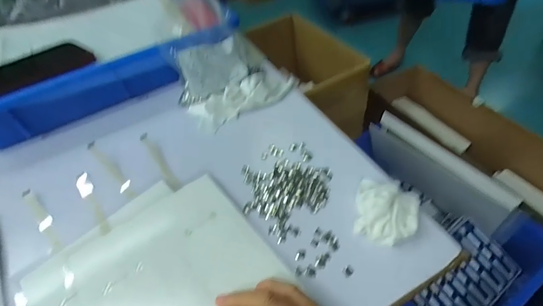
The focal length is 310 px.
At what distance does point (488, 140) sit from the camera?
920 millimetres

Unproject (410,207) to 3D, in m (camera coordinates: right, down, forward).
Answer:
(0.146, 0.058, 0.324)

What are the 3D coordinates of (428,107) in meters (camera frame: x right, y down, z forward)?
(0.546, -0.159, 1.068)

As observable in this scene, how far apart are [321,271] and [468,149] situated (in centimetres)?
88.9

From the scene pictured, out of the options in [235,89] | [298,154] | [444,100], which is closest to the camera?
[298,154]

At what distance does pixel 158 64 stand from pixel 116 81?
0.215 feet

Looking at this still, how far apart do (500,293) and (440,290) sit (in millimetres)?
127

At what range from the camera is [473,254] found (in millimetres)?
668

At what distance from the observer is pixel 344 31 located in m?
2.02

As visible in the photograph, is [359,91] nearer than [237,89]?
No

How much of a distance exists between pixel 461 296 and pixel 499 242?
0.507 ft

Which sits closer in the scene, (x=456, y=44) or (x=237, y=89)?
(x=237, y=89)

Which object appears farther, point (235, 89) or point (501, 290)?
point (501, 290)

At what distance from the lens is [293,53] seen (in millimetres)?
916

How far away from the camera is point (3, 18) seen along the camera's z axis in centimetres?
53.5

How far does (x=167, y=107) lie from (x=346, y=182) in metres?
0.30

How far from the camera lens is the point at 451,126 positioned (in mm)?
1013

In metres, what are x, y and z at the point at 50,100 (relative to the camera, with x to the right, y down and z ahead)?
(-0.325, -0.077, 0.451)

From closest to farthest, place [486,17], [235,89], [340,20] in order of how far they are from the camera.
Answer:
[235,89] < [486,17] < [340,20]

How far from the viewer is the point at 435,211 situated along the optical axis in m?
0.78

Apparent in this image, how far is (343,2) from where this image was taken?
1860mm

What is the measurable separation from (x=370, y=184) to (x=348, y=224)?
5.3 centimetres

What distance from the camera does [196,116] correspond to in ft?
1.51
